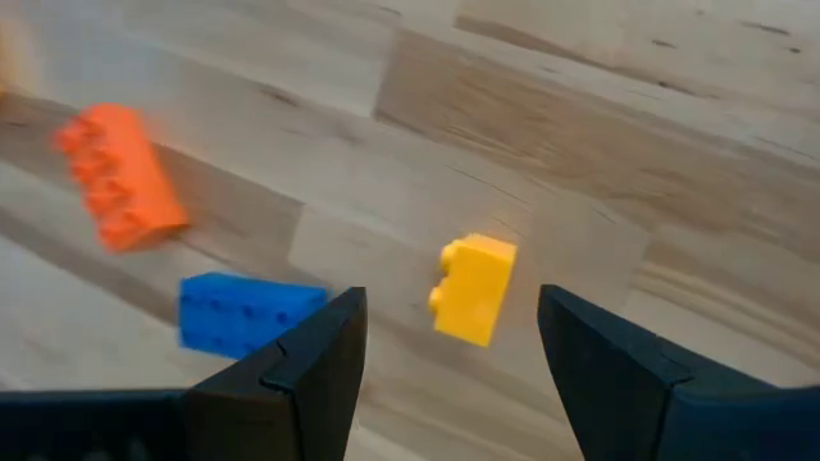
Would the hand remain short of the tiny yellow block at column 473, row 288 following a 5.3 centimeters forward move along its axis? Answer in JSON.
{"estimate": false}
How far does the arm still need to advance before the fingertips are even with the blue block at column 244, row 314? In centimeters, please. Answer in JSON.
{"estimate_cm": 5.8}
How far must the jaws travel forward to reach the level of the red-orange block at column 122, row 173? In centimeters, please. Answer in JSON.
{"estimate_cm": 9.0}
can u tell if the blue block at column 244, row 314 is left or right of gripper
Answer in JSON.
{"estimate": "left"}
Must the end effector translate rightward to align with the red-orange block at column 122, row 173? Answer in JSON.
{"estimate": false}
